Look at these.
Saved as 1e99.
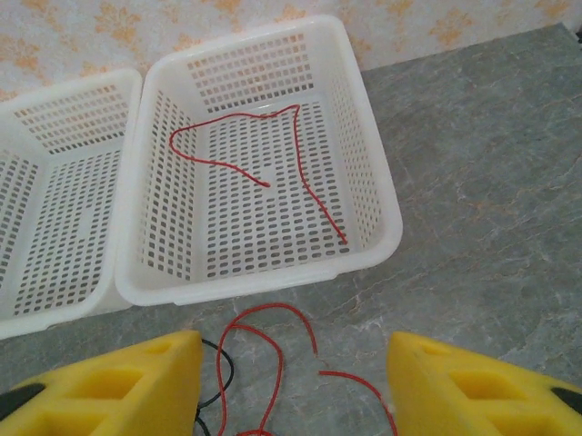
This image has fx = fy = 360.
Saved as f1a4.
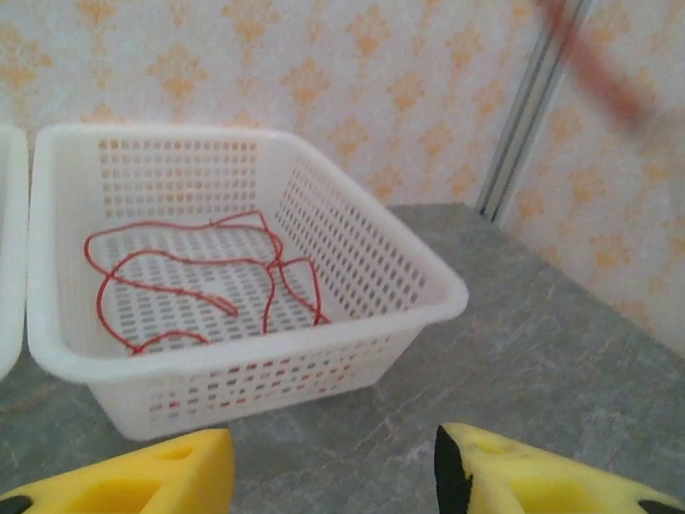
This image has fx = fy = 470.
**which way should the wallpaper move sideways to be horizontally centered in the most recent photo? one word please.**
left

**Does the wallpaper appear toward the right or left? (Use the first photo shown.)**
left

